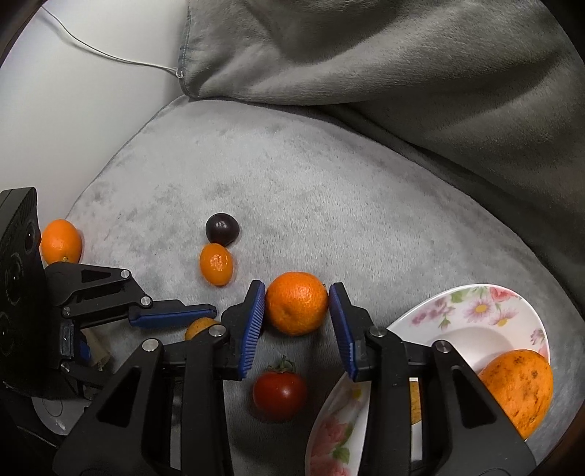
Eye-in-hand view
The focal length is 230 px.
Straight-line distance, the surface at (463, 135) to the surface at (404, 348)? Answer: 14.8 centimetres.
how far away is the surface at (292, 259) from the surface at (272, 135) Answer: 12.8 centimetres.
Can you measure the surface at (433, 218) to the surface at (311, 305)? Answer: 11.3 centimetres.
From the camera's point of view, how much farther is the surface at (272, 135) than the surface at (311, 305)? Answer: 9.5 centimetres.
Are the camera and the surface at (463, 135) separated by more than 5.9 centimetres? (Y/N) Answer: Y.
